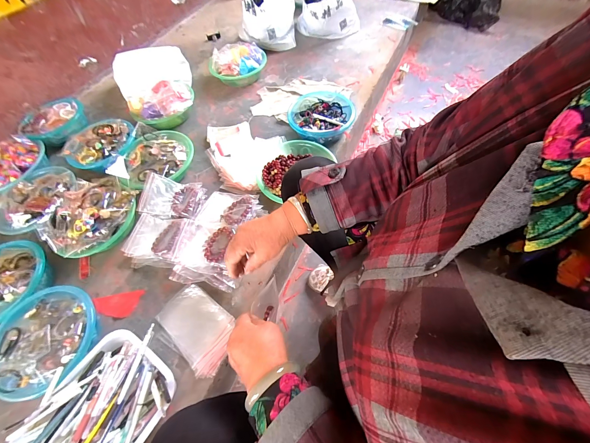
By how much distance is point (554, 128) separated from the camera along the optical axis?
0.112 metres

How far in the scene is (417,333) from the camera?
0.569 feet

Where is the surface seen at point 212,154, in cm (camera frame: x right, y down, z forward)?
(-28.5, -23.1, 87.4)

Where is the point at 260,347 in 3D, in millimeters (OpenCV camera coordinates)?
(-43, 156, 315)

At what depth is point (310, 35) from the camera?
1.264 meters

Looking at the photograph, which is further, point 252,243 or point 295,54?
point 295,54

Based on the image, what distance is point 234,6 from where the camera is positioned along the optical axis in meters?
1.588

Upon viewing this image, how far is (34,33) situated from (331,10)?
119.4cm

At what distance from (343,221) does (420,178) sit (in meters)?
0.125

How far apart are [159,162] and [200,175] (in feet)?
0.424

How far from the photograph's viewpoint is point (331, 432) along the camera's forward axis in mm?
256

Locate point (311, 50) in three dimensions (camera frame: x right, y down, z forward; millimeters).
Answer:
(82, -833, 1233)

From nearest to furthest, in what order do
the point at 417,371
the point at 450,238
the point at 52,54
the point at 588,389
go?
the point at 588,389, the point at 417,371, the point at 450,238, the point at 52,54

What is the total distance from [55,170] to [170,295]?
0.588 metres

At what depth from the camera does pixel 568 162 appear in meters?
0.116

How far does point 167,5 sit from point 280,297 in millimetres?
1721

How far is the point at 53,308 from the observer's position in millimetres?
594

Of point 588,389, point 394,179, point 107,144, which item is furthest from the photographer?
point 107,144

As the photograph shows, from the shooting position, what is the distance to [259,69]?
1052mm

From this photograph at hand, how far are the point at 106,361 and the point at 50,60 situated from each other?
126.8 cm

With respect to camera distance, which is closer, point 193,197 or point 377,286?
point 377,286

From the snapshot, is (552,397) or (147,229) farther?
(147,229)

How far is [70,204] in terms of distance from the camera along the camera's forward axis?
0.703 metres
